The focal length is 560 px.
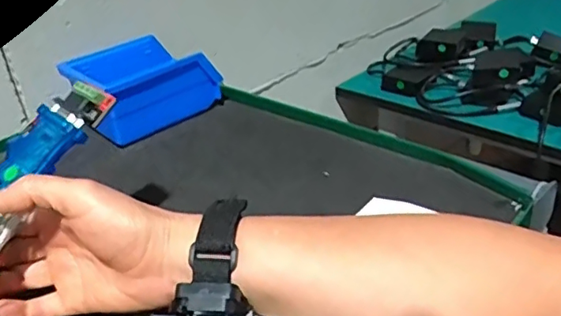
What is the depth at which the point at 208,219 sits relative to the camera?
1.071 ft

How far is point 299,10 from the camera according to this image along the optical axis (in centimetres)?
89.8

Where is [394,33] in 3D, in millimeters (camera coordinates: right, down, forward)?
(235, -256, 1142)

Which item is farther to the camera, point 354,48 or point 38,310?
point 354,48

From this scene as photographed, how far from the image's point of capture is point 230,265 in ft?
1.028

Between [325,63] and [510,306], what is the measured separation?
76.4 centimetres

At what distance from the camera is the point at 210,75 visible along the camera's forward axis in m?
0.611

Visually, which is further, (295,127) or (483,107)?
(483,107)

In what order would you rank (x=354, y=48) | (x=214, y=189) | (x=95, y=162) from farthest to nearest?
(x=354, y=48) > (x=95, y=162) > (x=214, y=189)

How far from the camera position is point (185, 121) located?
0.617m

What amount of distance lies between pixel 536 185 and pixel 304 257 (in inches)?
10.84

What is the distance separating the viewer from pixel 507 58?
101.1 centimetres

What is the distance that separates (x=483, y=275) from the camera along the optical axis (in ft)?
0.946

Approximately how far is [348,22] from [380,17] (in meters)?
0.110

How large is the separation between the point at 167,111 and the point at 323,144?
190 millimetres

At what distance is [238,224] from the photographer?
0.328 metres

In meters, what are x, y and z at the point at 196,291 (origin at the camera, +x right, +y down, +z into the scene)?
(-0.045, 0.072, 0.299)

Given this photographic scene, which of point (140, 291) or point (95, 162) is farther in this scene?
point (95, 162)

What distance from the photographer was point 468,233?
0.301 meters

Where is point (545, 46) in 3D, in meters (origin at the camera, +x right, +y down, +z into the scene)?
(0.463, -0.195, 0.972)

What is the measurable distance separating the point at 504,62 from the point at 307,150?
64.5cm

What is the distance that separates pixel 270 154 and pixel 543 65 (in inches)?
26.35

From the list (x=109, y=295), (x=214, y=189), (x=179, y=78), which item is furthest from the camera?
(x=179, y=78)
